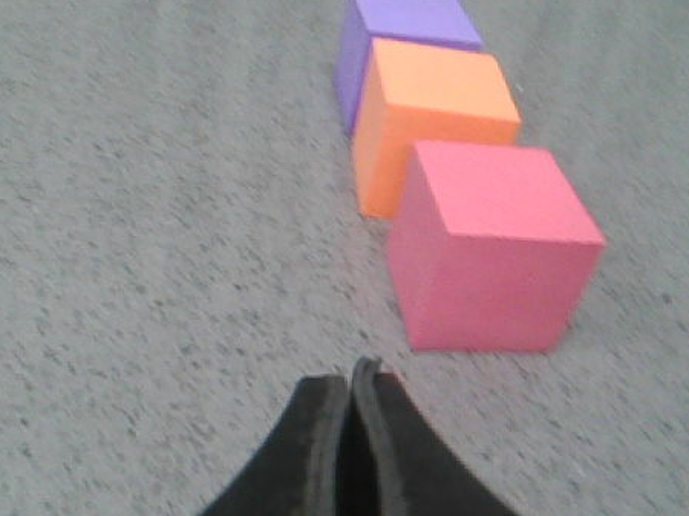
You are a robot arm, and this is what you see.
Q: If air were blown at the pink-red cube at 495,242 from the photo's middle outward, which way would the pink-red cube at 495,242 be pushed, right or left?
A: right
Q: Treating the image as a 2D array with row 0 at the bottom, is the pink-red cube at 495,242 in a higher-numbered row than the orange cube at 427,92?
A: no
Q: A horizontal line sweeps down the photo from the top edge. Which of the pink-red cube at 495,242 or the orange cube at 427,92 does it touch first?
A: the orange cube
